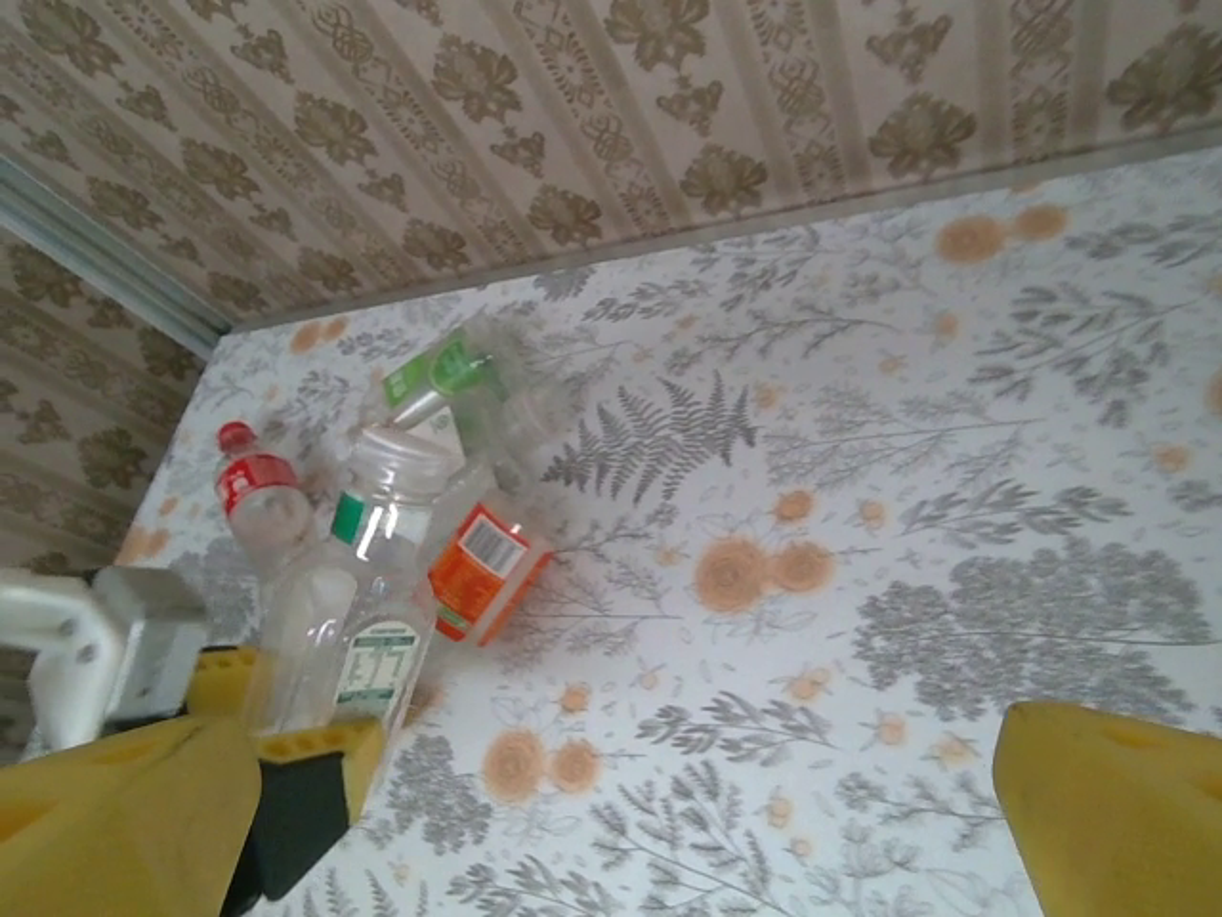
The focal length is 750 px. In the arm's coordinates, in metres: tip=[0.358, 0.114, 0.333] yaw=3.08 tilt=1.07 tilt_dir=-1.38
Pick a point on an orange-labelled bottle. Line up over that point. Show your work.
Orange-labelled bottle: at (487, 564)
Spot straight below the gripper: (918, 876)
Error right in the image ≈ -0.205 m
Error up in the image ≈ 0.172 m
Image right, in the arm's axes = (cos(yaw), sin(yaw)) = (cos(3.08), sin(3.08)) = (-0.998, 0.062)
Image up, in the arm's axes = (-sin(yaw), cos(yaw)) = (-0.062, -0.998)
Move = error right * image right + error up * image up = -0.205 * (-0.998, 0.062) + 0.172 * (-0.062, -0.998) = (0.194, -0.184) m
Target = tip + move = (0.358, 0.114) + (0.194, -0.184) = (0.552, -0.070) m
Distance to move = sqrt(0.194^2 + (-0.184)^2) = 0.267 m
Already lined up (within 0.02 m)? 0.267 >= 0.02, so no
